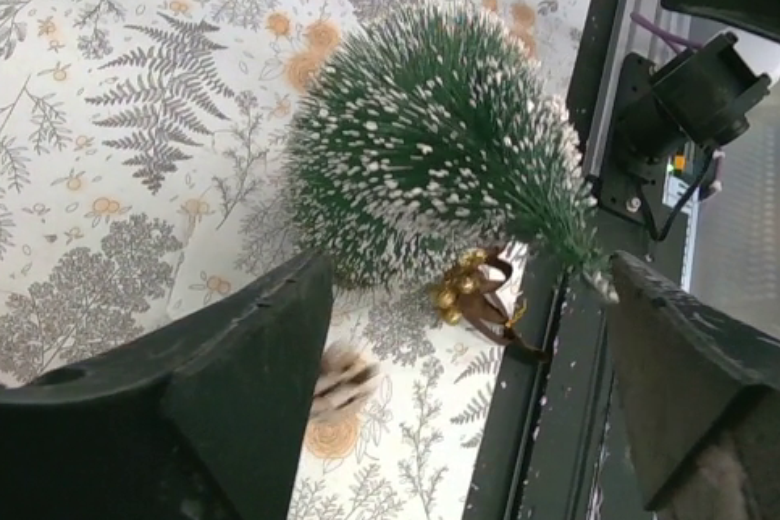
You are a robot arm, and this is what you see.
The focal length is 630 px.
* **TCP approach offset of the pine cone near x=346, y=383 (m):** 0.11
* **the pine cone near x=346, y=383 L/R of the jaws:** left
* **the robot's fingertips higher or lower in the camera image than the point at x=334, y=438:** higher
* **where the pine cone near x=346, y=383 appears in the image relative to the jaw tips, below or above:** below
